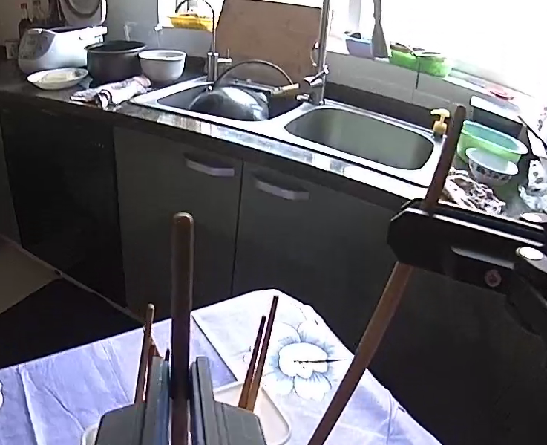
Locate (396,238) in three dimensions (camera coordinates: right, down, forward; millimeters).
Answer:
(43, 5, 155)

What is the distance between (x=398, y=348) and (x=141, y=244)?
2.600 ft

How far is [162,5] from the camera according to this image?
1601mm

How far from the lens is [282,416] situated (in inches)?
18.57

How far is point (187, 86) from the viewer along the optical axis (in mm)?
1378

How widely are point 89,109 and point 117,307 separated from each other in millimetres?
768

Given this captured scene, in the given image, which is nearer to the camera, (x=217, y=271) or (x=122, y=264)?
(x=217, y=271)

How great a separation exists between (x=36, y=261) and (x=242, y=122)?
1256mm

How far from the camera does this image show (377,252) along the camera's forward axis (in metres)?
0.944

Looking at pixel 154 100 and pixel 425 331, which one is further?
pixel 154 100

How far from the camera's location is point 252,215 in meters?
1.065

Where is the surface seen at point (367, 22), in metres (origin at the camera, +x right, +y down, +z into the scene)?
(0.328, -0.646, 1.376)

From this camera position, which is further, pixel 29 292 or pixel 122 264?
pixel 29 292

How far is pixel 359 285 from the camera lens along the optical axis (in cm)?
99.8

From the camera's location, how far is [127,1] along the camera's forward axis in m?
1.631

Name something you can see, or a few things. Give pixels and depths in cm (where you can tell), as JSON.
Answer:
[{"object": "purple flowered cloth", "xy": [4, 427], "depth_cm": 41.1}, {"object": "brown wooden chopstick", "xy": [179, 293]}, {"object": "steel sink", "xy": [360, 137], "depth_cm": 129.0}]

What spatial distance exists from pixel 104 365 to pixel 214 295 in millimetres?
735

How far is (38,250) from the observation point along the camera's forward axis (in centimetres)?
167.0
